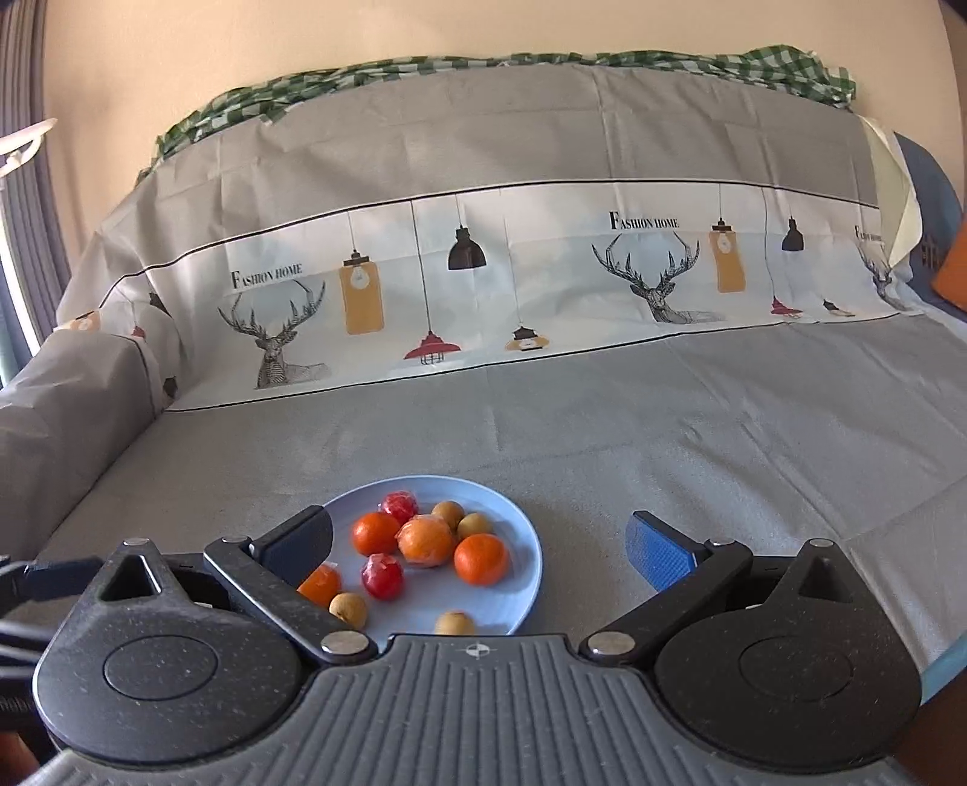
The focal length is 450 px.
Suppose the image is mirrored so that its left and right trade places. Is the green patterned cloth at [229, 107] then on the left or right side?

right

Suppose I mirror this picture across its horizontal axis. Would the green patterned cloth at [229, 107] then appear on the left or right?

left

